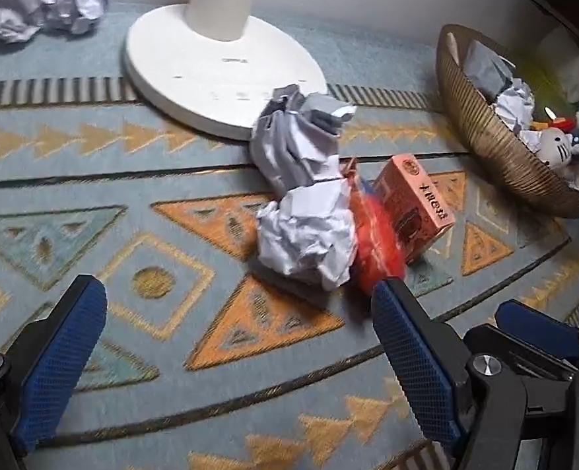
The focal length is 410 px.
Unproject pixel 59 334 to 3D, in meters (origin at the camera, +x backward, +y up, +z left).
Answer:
(-0.081, -0.025, 0.051)

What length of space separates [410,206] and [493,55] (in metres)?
0.296

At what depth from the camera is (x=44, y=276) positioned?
0.520 feet

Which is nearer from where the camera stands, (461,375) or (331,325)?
(461,375)

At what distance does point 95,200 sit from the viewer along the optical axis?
19.0 cm

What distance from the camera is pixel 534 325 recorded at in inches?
7.90

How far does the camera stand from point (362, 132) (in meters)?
0.317

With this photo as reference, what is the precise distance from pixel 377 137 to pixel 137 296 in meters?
0.231

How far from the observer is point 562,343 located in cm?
18.5

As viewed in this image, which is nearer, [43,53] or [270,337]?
[270,337]

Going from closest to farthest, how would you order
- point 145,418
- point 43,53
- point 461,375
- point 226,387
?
point 461,375 → point 145,418 → point 226,387 → point 43,53

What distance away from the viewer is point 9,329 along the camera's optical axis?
0.457ft

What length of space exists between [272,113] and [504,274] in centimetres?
22.6

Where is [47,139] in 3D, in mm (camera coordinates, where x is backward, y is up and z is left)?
(-194, 51, 135)

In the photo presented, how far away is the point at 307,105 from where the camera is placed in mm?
214

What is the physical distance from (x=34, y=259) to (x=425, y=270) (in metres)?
0.230

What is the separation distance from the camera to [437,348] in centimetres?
8.8

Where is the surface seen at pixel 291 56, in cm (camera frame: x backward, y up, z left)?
(-31.0, 14.5, -0.4)

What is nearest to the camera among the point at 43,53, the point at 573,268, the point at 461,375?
the point at 461,375

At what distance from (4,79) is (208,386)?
0.224 meters

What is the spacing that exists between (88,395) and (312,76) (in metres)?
0.270

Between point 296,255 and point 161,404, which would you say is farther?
point 296,255

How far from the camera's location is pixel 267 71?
0.284 meters
